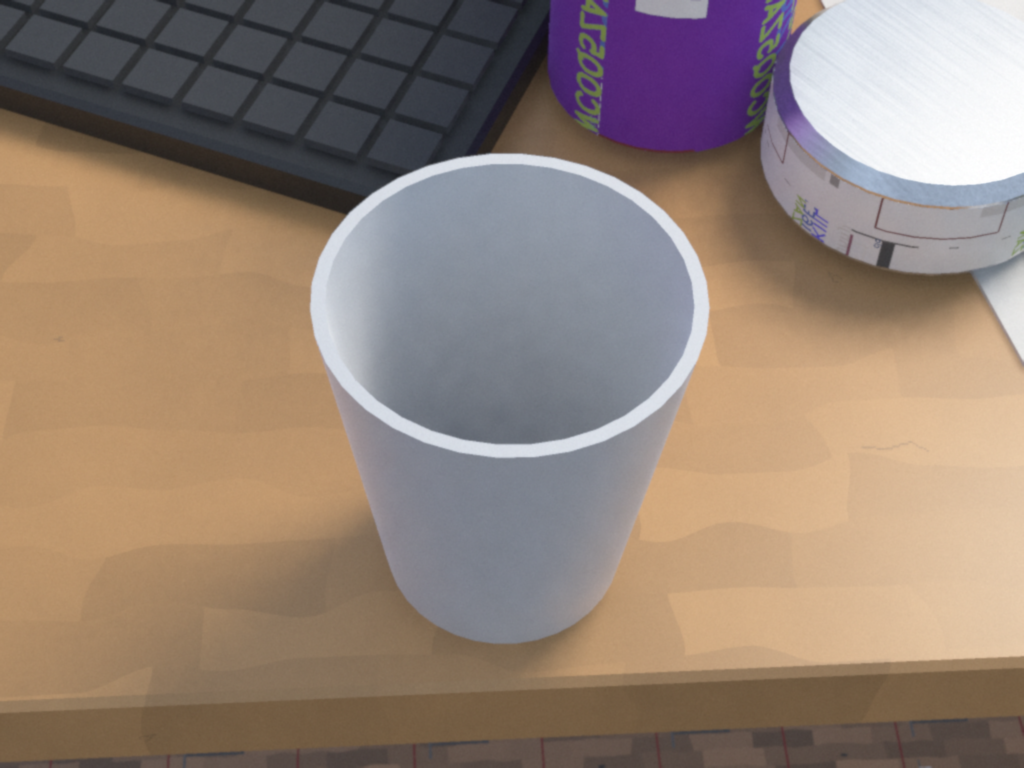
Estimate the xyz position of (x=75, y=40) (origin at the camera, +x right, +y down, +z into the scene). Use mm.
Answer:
(-127, -100, 524)

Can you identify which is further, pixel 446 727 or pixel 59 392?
pixel 59 392

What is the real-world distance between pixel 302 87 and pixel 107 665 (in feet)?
0.594

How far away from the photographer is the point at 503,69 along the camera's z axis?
523mm

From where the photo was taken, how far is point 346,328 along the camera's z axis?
384mm

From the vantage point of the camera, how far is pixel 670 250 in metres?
0.379

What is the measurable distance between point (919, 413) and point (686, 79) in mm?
110

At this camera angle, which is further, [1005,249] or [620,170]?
[620,170]

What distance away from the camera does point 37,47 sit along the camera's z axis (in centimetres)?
52.1

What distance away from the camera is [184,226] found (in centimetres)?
50.2

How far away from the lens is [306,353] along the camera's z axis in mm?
475

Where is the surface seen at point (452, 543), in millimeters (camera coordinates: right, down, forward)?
(-13, 34, 380)

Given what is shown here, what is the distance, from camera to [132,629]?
423 mm

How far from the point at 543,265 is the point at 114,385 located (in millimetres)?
127

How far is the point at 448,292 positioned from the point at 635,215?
0.167 ft

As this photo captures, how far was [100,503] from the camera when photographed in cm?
44.5
